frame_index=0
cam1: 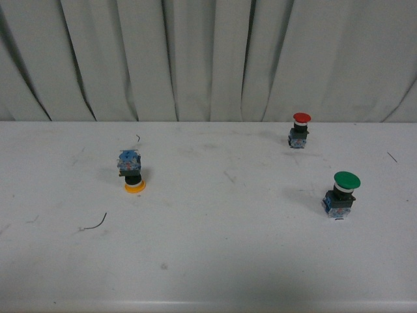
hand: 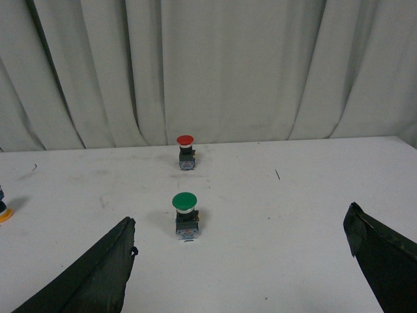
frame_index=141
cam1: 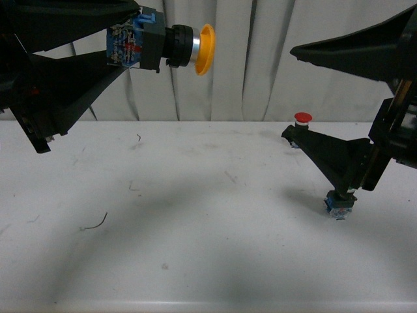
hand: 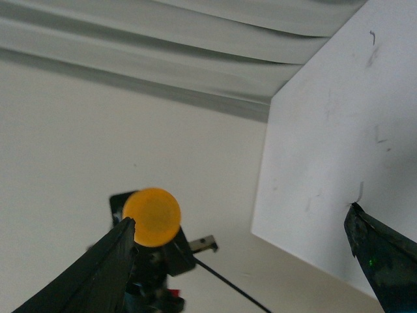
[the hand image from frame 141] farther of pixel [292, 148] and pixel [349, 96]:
Pixel [292, 148].
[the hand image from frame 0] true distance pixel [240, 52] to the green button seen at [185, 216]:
15 inches.
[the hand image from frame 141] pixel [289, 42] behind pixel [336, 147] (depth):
4 inches.
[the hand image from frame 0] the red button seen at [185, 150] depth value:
23 inches.
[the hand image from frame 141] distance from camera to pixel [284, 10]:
19 inches.
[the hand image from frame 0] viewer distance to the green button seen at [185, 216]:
16 inches.
